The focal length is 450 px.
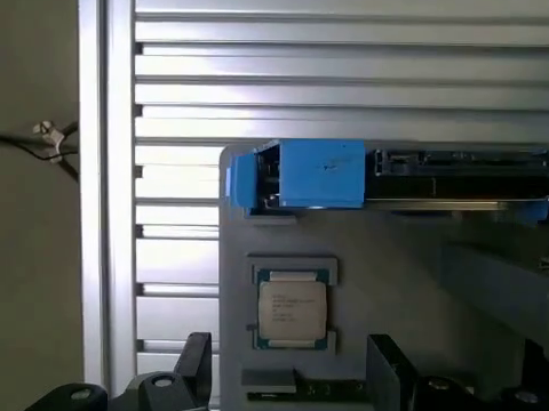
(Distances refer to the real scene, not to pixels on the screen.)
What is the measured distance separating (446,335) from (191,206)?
18.5cm

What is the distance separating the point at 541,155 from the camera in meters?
0.141

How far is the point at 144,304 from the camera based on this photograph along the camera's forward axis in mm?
292

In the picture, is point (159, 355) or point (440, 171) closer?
point (440, 171)

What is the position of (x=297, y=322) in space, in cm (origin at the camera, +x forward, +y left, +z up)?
(27.4, -1.4, -7.2)

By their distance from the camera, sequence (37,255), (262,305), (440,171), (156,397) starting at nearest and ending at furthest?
1. (156,397)
2. (440,171)
3. (262,305)
4. (37,255)

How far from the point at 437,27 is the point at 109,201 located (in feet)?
0.776

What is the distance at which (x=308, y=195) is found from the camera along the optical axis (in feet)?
0.436

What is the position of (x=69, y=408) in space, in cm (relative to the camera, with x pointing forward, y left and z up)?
(8.7, 4.1, -4.1)

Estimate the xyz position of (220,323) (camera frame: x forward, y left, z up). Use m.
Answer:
(0.287, 0.035, -0.076)

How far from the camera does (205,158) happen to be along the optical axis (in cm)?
28.9

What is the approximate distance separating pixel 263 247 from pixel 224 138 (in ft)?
0.243

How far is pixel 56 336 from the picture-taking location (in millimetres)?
1108

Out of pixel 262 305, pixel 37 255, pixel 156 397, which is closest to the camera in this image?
pixel 156 397

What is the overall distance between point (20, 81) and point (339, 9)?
102.7cm

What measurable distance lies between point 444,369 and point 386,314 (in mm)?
53

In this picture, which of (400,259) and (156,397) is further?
(400,259)

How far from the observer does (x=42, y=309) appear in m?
1.103

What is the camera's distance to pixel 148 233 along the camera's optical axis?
0.968ft

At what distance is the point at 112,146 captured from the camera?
11.34 inches

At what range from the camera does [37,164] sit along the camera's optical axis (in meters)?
1.080

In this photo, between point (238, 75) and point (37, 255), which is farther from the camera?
point (37, 255)

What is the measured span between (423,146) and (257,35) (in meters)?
0.126
